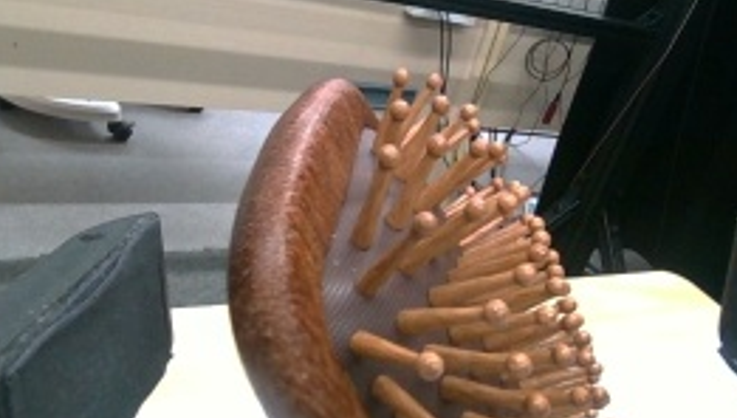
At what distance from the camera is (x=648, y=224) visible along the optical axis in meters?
1.412

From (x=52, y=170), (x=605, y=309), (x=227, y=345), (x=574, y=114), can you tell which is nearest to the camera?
(x=227, y=345)

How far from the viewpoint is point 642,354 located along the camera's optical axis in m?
0.420

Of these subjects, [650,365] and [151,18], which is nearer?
[650,365]

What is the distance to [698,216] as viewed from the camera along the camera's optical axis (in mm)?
1392

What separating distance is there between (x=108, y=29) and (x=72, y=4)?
0.246ft

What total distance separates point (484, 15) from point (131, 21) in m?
0.665

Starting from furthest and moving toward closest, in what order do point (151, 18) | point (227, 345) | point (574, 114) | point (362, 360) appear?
point (574, 114)
point (151, 18)
point (227, 345)
point (362, 360)

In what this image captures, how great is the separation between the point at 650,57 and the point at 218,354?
1.198 meters

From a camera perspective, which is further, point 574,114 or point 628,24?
point 574,114

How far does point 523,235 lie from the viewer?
0.274ft

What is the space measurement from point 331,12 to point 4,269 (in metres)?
0.829

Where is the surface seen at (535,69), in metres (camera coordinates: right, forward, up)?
(0.434, 1.577, 0.363)

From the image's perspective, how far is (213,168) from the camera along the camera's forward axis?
68.13 inches

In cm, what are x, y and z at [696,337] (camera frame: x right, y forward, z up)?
(24.7, 45.5, -9.7)

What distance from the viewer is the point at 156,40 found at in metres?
1.214

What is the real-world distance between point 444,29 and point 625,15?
15.30 inches

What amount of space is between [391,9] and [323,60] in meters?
0.186

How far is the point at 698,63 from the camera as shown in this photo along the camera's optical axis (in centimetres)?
125.6

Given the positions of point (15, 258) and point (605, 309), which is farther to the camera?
point (15, 258)

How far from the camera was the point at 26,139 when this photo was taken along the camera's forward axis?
5.309ft

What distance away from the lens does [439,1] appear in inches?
40.38

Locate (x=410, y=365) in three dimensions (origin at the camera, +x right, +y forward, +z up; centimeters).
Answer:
(0.5, 6.8, -1.7)
